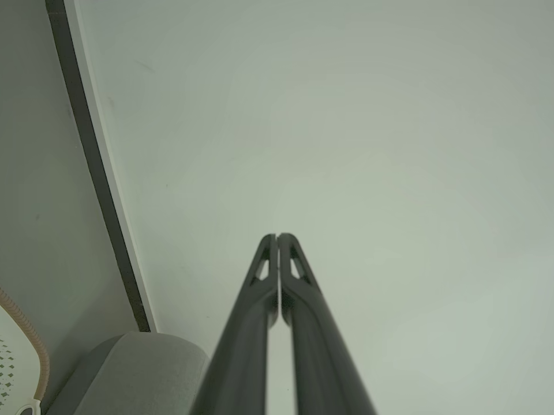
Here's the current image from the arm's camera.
| the surface at [46, 147] to the surface at [160, 260] dist | 40.9 cm. |
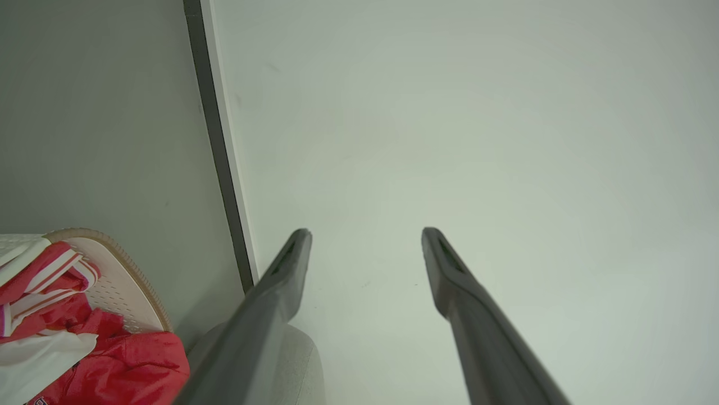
| the surface at [100, 32] to the surface at [644, 389] dist | 186.5 cm. |
